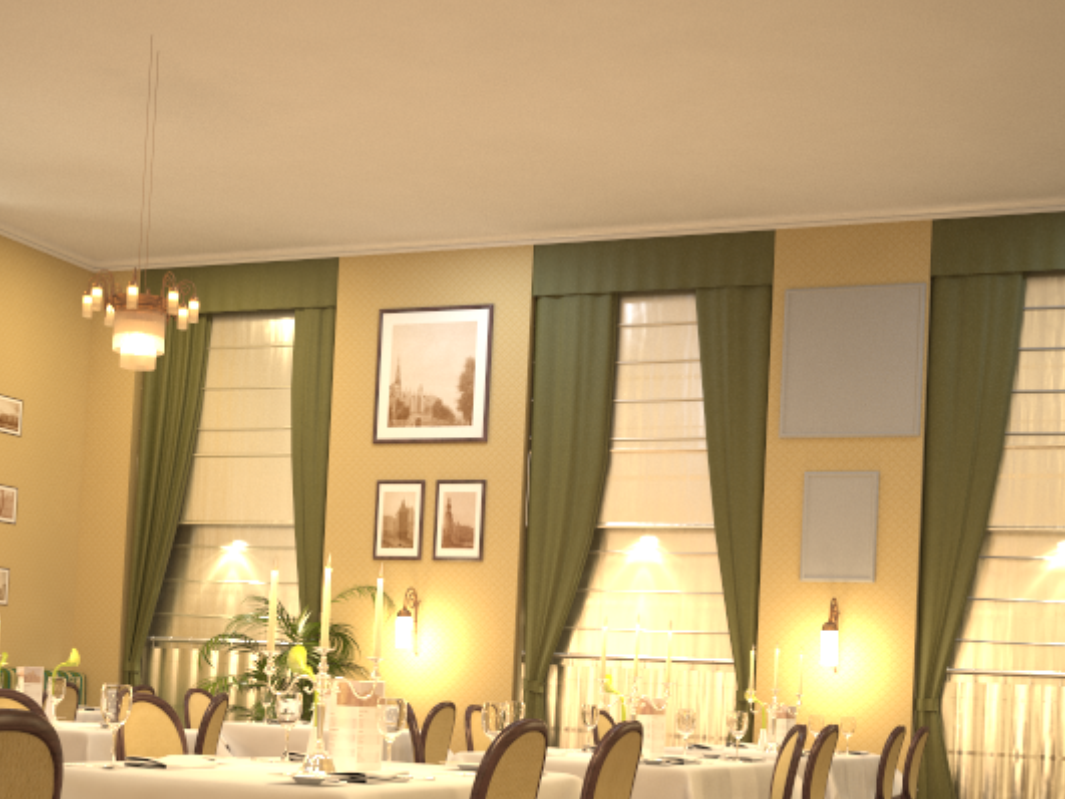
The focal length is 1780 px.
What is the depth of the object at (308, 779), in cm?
455.6
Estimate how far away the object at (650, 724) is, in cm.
812.2
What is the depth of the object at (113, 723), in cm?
489.5
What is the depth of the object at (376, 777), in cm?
484.4
